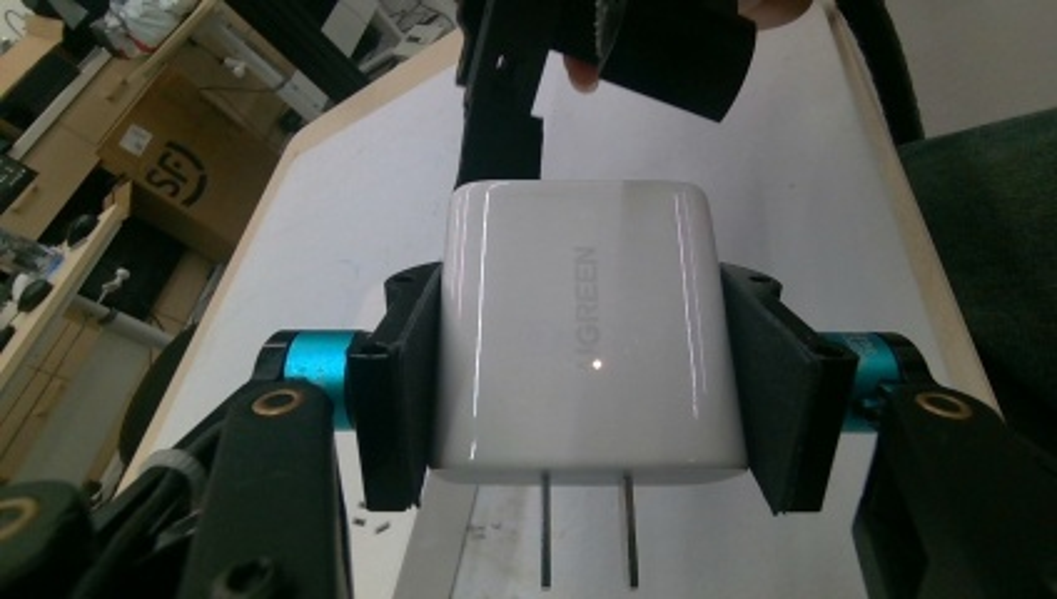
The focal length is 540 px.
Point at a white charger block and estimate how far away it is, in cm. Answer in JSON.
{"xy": [589, 398], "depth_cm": 8.8}
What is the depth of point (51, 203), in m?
2.128
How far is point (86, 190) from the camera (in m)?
2.258
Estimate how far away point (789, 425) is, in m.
0.077
